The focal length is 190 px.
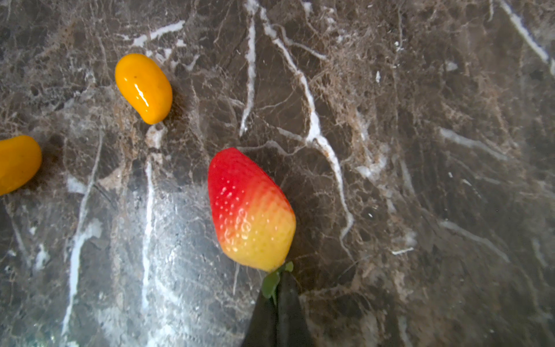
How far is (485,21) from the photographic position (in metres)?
0.14

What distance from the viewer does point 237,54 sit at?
136 millimetres

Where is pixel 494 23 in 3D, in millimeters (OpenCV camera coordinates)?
(153, -97, 137)

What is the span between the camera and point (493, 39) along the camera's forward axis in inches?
5.31

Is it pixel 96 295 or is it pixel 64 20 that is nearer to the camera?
pixel 96 295

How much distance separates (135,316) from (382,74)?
205 millimetres

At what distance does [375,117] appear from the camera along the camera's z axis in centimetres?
12.7

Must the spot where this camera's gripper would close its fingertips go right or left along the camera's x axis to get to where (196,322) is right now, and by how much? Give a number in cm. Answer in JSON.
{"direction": "left", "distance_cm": 4.3}

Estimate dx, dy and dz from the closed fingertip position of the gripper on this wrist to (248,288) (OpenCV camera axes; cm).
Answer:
(-1.5, 1.2, 1.6)

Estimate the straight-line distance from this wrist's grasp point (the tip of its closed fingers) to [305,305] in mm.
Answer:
30

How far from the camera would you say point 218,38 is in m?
0.14

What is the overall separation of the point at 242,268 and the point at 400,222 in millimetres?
96

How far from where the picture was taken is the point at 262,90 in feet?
0.43

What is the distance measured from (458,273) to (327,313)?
3.05 inches

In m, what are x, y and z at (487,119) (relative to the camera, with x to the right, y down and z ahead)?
(0.135, -0.031, 0.125)

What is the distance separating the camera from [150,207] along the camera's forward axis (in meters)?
0.12

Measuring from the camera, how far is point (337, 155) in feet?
0.40

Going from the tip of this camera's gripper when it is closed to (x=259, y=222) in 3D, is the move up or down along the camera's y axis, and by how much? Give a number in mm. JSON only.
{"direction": "up", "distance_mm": 29}

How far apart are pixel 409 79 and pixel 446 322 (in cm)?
13.7

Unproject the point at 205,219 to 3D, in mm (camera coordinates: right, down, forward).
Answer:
(-43, 27, 117)

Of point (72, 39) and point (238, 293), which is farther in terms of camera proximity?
point (72, 39)

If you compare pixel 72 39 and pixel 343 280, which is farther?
pixel 72 39

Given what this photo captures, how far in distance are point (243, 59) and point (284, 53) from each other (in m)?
0.03

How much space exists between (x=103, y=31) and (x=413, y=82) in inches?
8.67

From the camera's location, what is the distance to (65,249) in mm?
115
